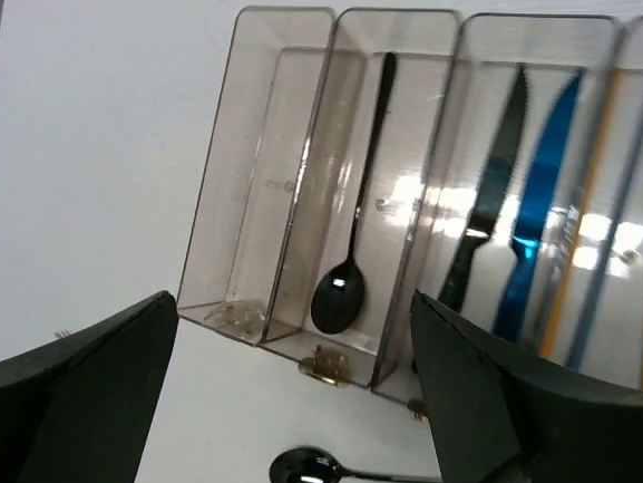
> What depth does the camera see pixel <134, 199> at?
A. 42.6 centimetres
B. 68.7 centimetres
A
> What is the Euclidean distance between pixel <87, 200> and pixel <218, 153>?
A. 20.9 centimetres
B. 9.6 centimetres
A
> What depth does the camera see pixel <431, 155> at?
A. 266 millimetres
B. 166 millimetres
A
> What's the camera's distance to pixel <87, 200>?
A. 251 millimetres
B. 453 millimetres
B
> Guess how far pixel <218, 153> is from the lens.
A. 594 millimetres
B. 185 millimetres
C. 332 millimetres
C
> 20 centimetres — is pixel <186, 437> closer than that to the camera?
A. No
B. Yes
A
